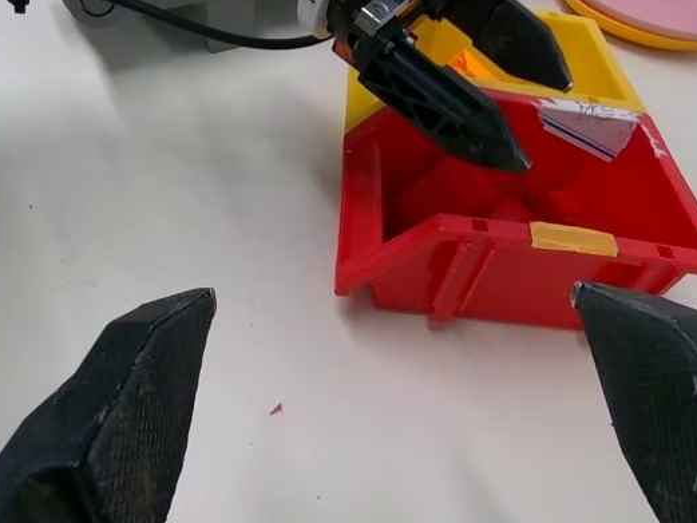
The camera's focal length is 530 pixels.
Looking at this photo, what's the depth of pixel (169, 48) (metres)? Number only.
0.409

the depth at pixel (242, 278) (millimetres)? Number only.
278

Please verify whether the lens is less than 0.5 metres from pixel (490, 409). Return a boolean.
true

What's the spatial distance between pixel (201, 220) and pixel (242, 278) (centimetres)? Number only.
4.9

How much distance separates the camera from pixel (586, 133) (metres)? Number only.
0.291

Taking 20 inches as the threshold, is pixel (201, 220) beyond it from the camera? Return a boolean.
false

